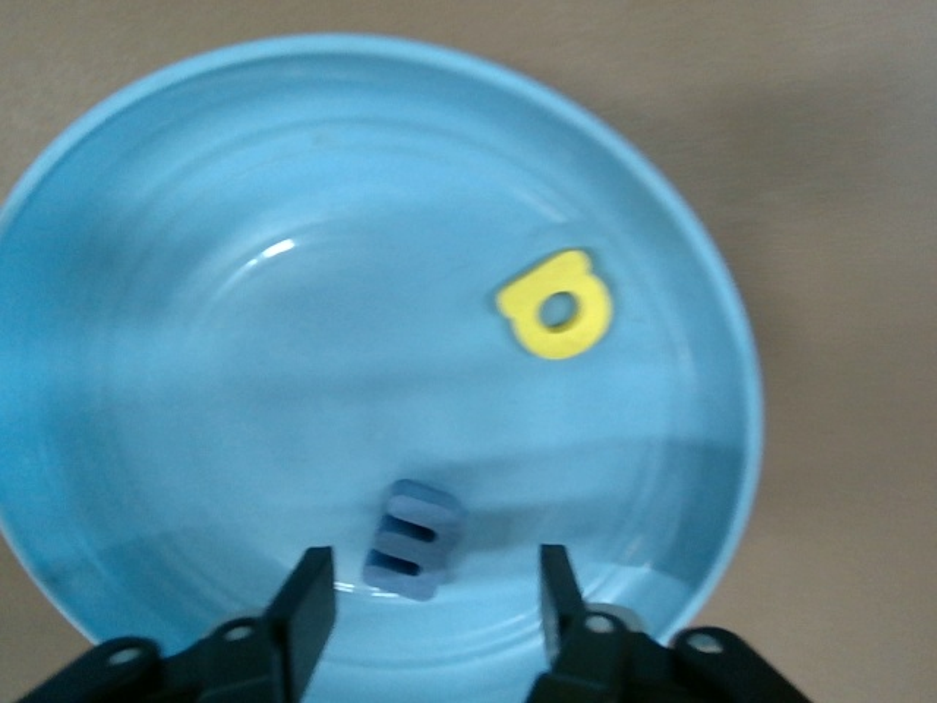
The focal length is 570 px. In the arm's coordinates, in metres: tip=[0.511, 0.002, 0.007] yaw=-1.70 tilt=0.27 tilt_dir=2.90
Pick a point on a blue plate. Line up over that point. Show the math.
Blue plate: pixel (258, 257)
Going straight down, the gripper lands at: (439, 557)
Error right in the image ≈ -0.043 m
Error up in the image ≈ 0.090 m
Image right, in the arm's axes = (cos(yaw), sin(yaw)) = (cos(-1.70), sin(-1.70)) = (-0.129, -0.992)
Image up, in the arm's axes = (-sin(yaw), cos(yaw)) = (0.992, -0.129)
Move = error right × image right + error up × image up = -0.043 × (-0.129, -0.992) + 0.090 × (0.992, -0.129) = (0.095, 0.031) m
Target = tip + move = (0.511, 0.002) + (0.095, 0.031) = (0.606, 0.033) m
Distance to move = √(0.095² + 0.031²) = 0.100 m
Lined up to begin with (within 0.02 m)? 0.100 ≥ 0.02, so no
